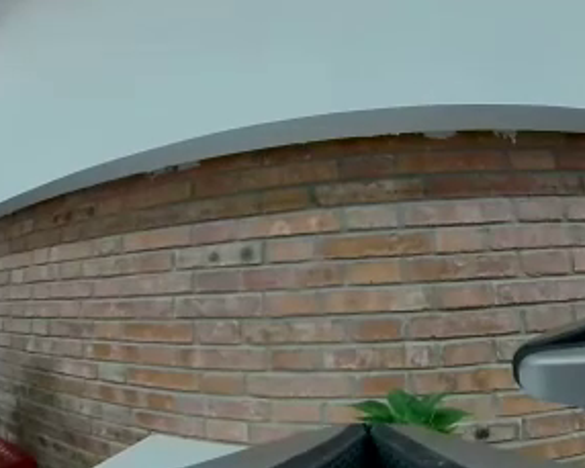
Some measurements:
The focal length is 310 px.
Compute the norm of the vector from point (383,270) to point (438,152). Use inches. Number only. 11.7
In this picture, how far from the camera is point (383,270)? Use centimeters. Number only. 62.4
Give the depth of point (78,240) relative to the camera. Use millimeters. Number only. 950
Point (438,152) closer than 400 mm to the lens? No.
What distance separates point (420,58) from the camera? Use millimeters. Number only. 539
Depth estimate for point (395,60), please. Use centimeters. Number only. 55.3
